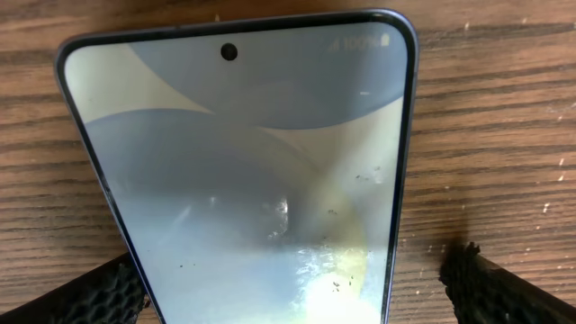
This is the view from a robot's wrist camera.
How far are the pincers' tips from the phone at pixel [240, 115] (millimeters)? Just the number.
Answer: 54
